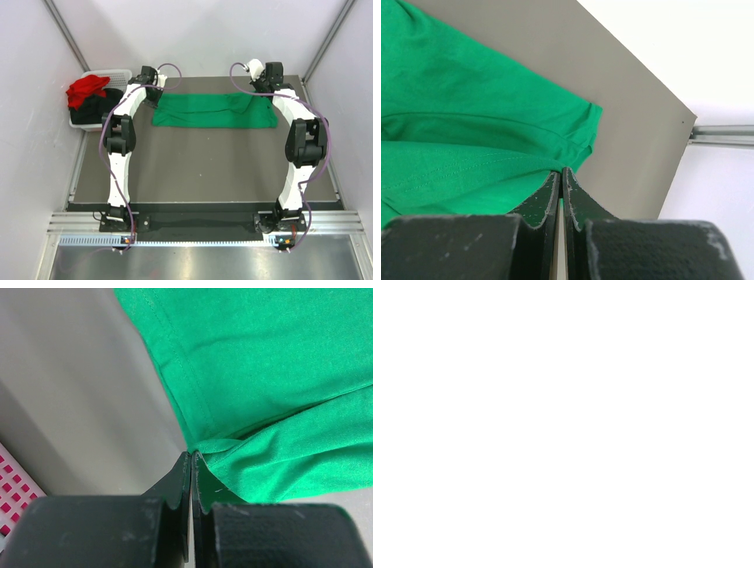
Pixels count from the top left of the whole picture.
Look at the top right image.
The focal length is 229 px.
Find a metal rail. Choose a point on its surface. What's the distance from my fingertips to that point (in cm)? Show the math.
Where the fingertips would meet: at (561, 173), depth ≈ 14.9 cm
Metal rail: at (722, 135), depth ≈ 41.2 cm
Ahead = object depth − fingertip depth = 41.2 − 14.9 = 26.3 cm
Right of the fingertips ≈ 28.6 cm
Down from the fingertips ≈ -3.2 cm
Distance = √(ahead² + right² + down²) = √(26.3² + 28.6² + (-3.2)²) = 39.0 cm
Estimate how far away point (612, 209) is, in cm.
34.2
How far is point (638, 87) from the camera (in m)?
0.35
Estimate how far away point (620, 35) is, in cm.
32.0
